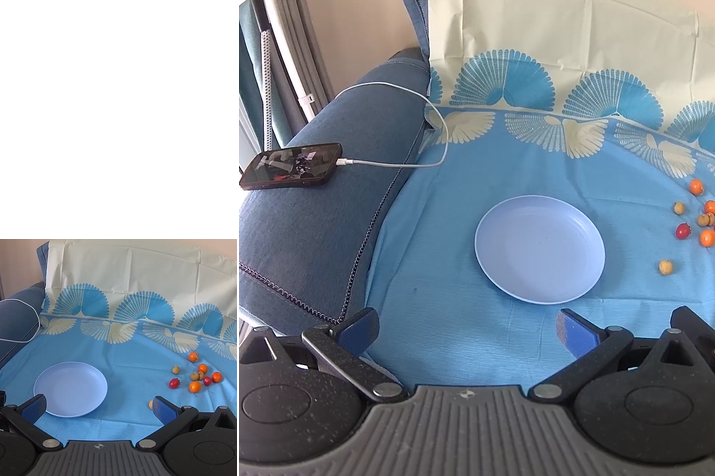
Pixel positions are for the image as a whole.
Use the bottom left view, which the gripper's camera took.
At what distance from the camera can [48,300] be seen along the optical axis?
2.174 ft

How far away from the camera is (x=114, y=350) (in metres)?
0.576

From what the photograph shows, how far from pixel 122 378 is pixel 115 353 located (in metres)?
0.118

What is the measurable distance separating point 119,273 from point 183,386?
51.2 cm

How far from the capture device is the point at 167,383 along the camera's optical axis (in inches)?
18.56

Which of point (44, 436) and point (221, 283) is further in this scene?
point (221, 283)

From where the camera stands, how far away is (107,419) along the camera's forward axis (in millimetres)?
359

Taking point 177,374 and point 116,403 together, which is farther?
point 177,374

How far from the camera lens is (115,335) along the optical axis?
63.8 cm

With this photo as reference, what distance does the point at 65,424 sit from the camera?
335mm

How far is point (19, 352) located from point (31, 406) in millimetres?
498

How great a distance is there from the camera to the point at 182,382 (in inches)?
18.72

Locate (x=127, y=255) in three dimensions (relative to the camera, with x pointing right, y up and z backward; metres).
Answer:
(0.052, 0.431, -0.598)

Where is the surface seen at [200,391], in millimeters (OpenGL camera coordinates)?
(254, -101, -451)

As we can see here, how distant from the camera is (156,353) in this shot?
0.579 metres

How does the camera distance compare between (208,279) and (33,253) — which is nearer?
(208,279)

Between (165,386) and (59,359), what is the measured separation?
34.5 cm

